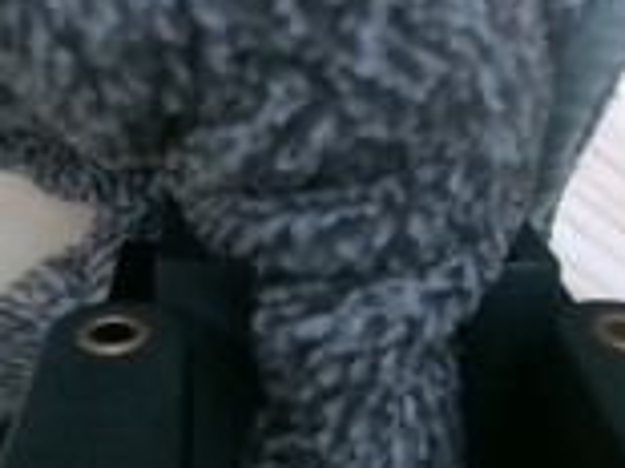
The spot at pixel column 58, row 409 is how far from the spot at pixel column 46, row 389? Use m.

0.003 m

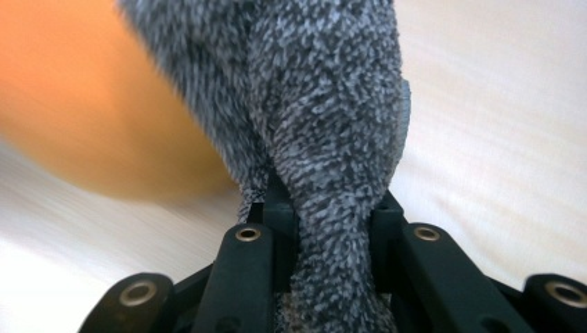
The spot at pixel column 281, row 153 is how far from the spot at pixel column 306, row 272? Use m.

0.031 m

